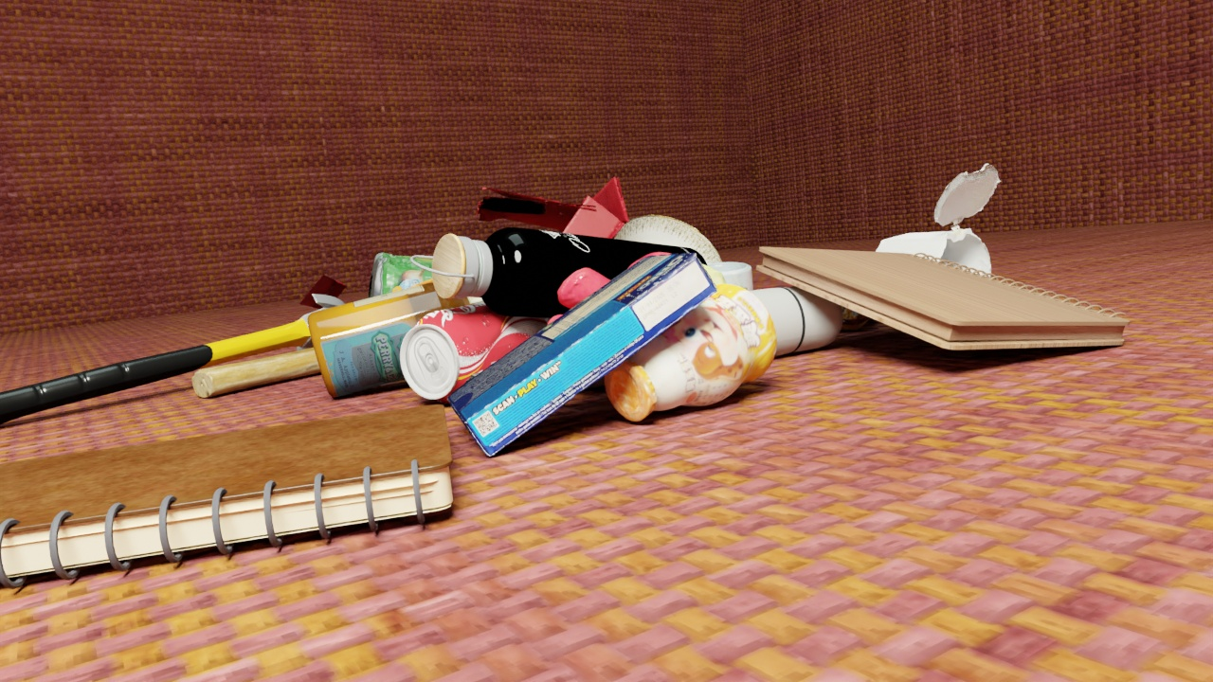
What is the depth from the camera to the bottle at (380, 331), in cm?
68.1
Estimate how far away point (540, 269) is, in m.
0.591
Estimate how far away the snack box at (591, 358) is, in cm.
48.0
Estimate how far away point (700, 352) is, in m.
0.472
